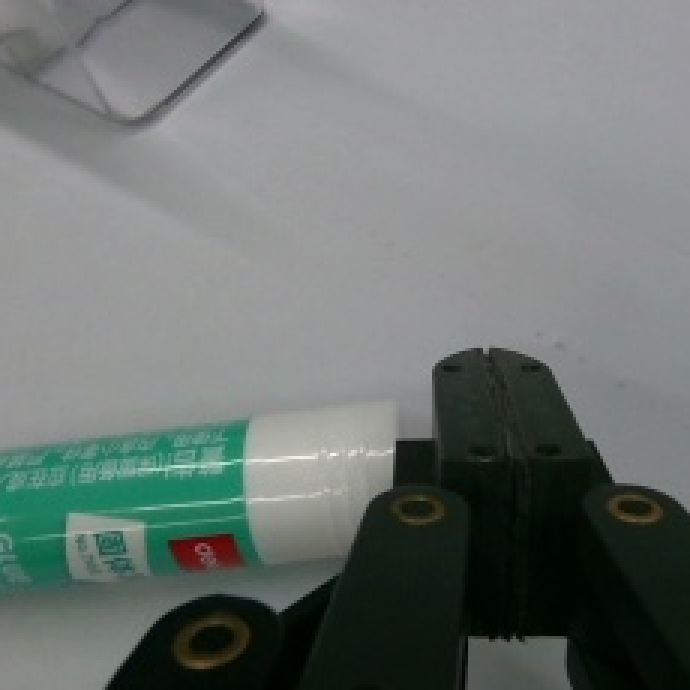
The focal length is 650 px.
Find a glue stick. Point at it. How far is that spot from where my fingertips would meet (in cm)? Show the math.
Where the fingertips would meet: pixel (482, 397), depth ≈ 11.2 cm
Glue stick: pixel (238, 493), depth ≈ 10.3 cm
Ahead = object depth − fingertip depth = 10.3 − 11.2 = -0.9 cm
Right of the fingertips ≈ -3.9 cm
Down from the fingertips ≈ 1.5 cm
Straight-line distance = √(ahead² + right² + down²) = √((-0.9)² + (-3.9)² + 1.5²) = 4.3 cm
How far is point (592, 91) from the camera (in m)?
0.175
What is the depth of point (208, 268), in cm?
15.3
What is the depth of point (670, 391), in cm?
13.4
